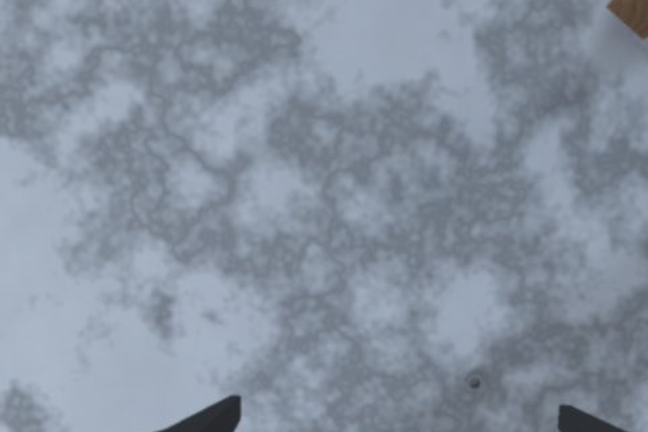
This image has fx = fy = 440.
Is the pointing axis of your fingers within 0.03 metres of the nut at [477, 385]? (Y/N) N
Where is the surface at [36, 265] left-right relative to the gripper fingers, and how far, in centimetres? left by 20.4 centimetres
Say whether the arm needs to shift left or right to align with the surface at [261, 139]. left
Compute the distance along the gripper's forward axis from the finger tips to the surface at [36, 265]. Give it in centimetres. approx. 11.9 centimetres
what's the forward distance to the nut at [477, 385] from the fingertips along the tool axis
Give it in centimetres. approx. 11.6 centimetres
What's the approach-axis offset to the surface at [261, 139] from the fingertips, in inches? approx. 4.8 inches
